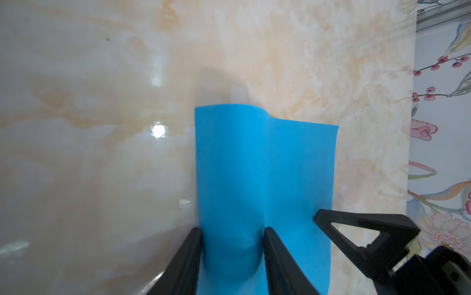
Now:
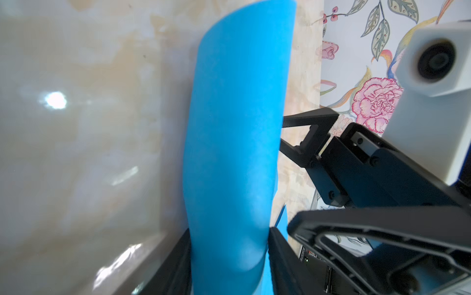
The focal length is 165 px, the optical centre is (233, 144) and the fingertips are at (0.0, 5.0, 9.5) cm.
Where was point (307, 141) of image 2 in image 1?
[376, 247]
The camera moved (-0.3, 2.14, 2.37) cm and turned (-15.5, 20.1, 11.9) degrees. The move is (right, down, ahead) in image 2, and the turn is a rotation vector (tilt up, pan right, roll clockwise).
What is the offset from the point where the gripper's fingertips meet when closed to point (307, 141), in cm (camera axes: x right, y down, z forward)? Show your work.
In image 1: (376, 247)
Lens distortion: small, but non-square pixels can throw off triangulation
Depth ≈ 17.3 cm
Right of the camera = (x - centre x) * depth / focal length = (307 - 233) * 17.3 / 165 = 7.8 cm
Down from the camera = (y - centre y) * depth / focal length = (141 - 144) * 17.3 / 165 = -0.3 cm
Offset = (right, down, depth) - fingertips = (7.8, -0.3, 17.3) - (0.0, 5.0, 9.5) = (7.8, -5.3, 7.8) cm
Would the fingertips close on that exact spot? no
